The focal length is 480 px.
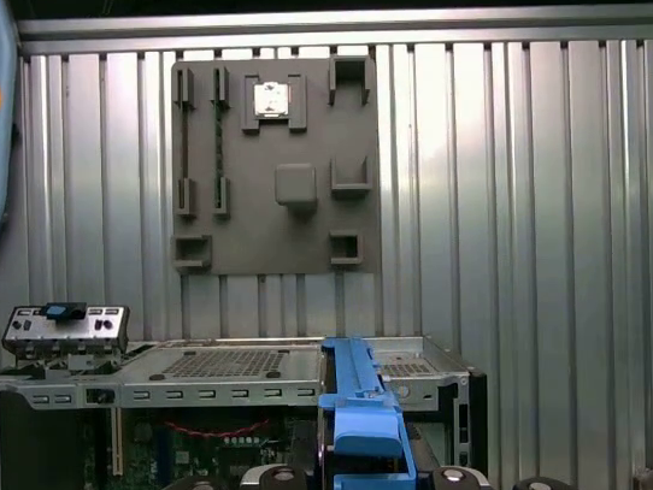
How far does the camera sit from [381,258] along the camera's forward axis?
489 millimetres

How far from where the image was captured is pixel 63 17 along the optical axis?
1362mm

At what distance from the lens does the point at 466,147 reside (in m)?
0.493

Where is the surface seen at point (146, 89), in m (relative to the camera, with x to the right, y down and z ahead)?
(-0.186, -0.160, 0.494)

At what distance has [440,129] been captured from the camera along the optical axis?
49.4cm

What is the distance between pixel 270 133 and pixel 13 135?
26.4 cm

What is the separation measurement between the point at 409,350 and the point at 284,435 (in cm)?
14.8

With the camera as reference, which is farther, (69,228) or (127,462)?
(69,228)

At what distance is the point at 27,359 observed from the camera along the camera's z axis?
0.361 meters

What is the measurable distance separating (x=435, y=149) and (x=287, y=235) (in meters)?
0.176

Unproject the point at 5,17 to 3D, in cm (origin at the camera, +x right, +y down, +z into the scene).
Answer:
(-31.2, -22.1, 46.5)

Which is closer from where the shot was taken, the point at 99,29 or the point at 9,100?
the point at 9,100

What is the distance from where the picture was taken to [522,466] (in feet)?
1.582

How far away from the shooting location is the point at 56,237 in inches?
19.29

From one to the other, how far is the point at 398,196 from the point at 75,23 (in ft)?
1.243

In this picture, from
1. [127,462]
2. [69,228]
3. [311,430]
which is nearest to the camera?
[311,430]

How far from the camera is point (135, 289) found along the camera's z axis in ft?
1.604

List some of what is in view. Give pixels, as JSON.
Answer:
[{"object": "grey fixture plate", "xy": [272, 163]}]
